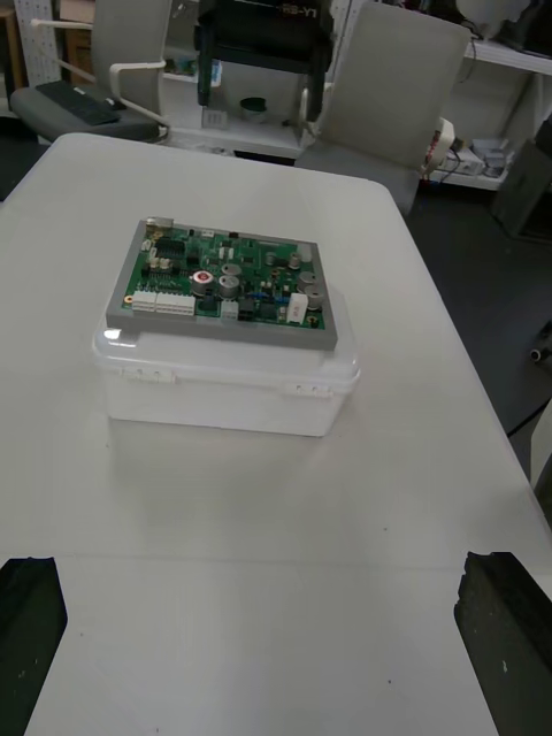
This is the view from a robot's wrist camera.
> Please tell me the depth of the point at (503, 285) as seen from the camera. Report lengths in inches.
90.4
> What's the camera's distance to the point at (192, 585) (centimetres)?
36.7
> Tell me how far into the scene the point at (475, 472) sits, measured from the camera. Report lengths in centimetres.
50.5
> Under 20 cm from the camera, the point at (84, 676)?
Nope
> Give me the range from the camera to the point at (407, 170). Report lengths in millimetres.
1845
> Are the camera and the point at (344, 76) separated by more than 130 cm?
Yep
